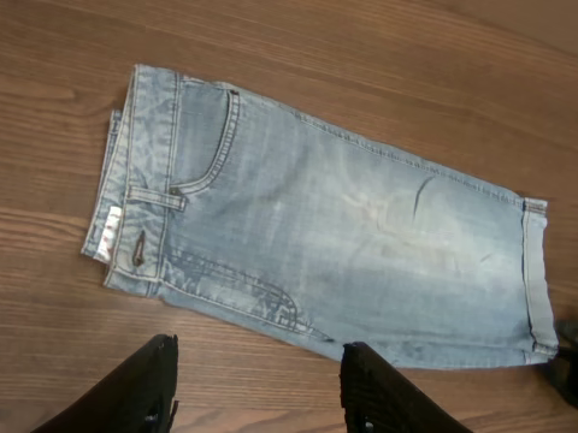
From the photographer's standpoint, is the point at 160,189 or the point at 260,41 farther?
the point at 260,41

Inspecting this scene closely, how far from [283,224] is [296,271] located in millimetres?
48

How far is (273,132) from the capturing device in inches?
15.30

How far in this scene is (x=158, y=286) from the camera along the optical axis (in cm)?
35.3

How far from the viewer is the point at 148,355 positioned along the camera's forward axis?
0.255ft

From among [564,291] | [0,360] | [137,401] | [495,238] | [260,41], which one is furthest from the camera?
[564,291]

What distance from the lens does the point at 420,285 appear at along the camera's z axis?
0.436 m

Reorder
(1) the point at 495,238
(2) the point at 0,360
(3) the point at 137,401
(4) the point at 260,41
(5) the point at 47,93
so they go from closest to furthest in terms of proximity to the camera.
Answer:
(3) the point at 137,401 < (2) the point at 0,360 < (5) the point at 47,93 < (4) the point at 260,41 < (1) the point at 495,238

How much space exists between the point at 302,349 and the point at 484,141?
38.2cm

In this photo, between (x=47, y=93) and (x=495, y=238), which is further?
(x=495, y=238)

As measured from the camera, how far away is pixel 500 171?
55.5 cm

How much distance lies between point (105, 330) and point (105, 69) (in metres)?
0.252

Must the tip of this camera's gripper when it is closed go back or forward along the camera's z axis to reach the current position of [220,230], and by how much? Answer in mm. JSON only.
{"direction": "forward", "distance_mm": 269}

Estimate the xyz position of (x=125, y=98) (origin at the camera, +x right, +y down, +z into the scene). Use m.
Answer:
(-0.163, -0.118, 0.379)

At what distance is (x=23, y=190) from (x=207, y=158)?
16.5 cm

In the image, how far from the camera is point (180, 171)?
361 millimetres

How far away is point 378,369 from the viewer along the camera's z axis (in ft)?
0.250

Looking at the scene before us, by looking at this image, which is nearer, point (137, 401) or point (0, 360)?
point (137, 401)

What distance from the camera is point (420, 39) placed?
0.548 m

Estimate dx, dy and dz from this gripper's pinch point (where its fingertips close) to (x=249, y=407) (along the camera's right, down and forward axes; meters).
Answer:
(-0.030, 0.147, 0.272)

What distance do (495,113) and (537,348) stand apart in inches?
12.49

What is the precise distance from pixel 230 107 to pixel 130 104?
0.312 feet

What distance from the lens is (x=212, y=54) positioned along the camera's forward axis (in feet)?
1.395

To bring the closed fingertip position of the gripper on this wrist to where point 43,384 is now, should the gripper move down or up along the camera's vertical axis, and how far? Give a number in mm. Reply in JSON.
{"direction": "down", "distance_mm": 105}

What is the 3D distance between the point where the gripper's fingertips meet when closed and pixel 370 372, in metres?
0.031

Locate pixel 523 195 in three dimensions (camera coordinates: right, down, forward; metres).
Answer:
(0.327, -0.029, 0.566)

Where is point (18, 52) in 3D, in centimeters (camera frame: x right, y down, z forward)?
(-25.5, -15.5, 34.9)
